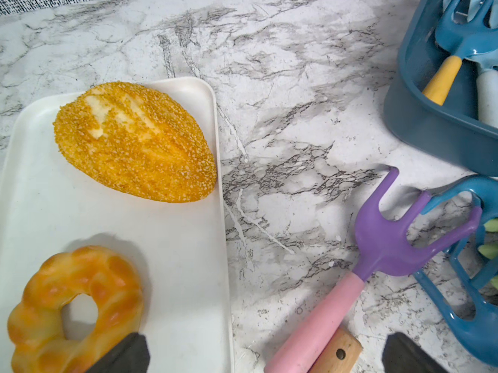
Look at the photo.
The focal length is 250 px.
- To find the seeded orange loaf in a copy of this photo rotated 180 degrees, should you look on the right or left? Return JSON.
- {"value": "right"}
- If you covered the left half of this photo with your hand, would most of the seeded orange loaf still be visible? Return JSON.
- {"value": "no"}
